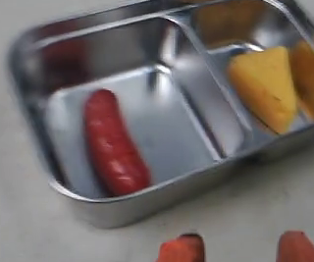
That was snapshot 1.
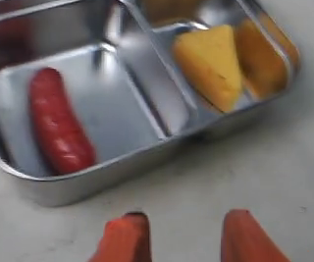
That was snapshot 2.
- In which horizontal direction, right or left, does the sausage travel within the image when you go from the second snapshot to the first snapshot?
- right
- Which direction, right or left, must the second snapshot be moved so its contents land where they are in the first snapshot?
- right
